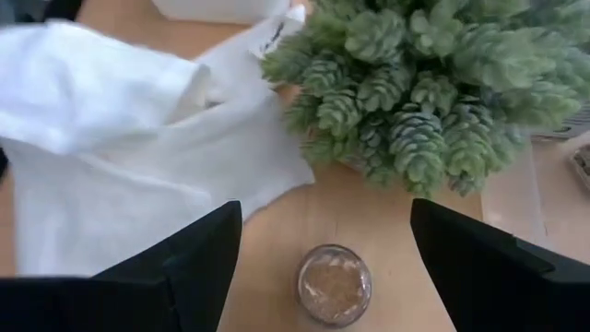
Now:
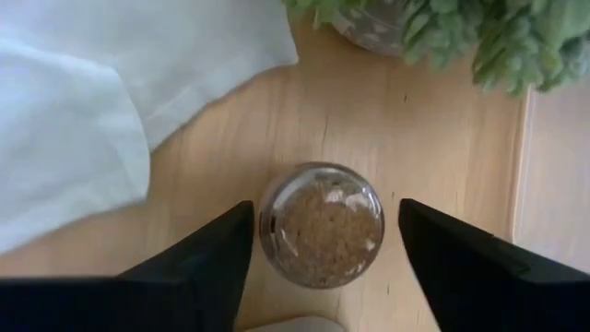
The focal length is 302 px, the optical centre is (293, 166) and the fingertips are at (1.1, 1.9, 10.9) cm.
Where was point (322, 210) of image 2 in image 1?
[329, 271]
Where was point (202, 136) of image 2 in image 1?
[253, 230]
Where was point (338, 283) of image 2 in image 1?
[344, 322]
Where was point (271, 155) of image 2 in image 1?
[300, 242]
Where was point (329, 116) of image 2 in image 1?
[338, 217]
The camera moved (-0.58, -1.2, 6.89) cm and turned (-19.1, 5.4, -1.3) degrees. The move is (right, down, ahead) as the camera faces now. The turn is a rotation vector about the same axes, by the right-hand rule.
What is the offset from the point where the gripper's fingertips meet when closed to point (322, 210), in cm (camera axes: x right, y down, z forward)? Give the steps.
Match in image 1: (329, 271)
Lens distortion: small
Without the rotation = (329, 271) rotated by (19.1, -5.4, 1.3) degrees = (298, 166)
Disparity in y = 166 - 210 = -44 px
Pixels from centre = 166 - 166 = 0 px
Depth = (focal length · move down - pixels from centre · move ahead) / disparity = (302 · (-1.2) - 0 · 6.89) / (-44) = (-362.4 - 0) / (-44) = -362.4 / (-44) = 8.2 cm
Right of the camera = (x - centre x) · depth / focal length = (322 - 293) · 8.2 / 302 = 0.8 cm
Down from the camera = (y - centre y) · depth / focal length = (210 - 166) · 8.2 / 302 = 1.2 cm
From the fingertips = (right, down, depth) - fingertips = (0.8, 1.2, 8.2) - (1.1, 1.9, 10.9) = (-0.3, -0.7, -2.7) cm
Is that point where the fingertips would close? maybe
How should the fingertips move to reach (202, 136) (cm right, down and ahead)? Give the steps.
Match in image 1: (253, 230)
Lens distortion: small
Without the rotation = (253, 230) rotated by (19.1, -5.4, 1.3) degrees = (224, 127)
Disparity in x = 224 - 202 = 22 px
Pixels from centre = 224 - 293 = -69 px
Depth = (focal length · move right - pixels from centre · move ahead) / disparity = (302 · (-0.58) - (-69) · 6.89) / 22 = (-175.16 - (-475.41)) / 22 = 300.25 / 22 = 13.6 cm
Right of the camera = (x - centre x) · depth / focal length = (202 - 293) · 13.6 / 302 = -4.1 cm
Down from the camera = (y - centre y) · depth / focal length = (136 - 166) · 13.6 / 302 = -1.4 cm
From the fingertips = (right, down, depth) - fingertips = (-4.1, -1.4, 13.6) - (1.1, 1.9, 10.9) = (-5.2, -3.3, 2.7) cm
Is that point where the fingertips would close? no
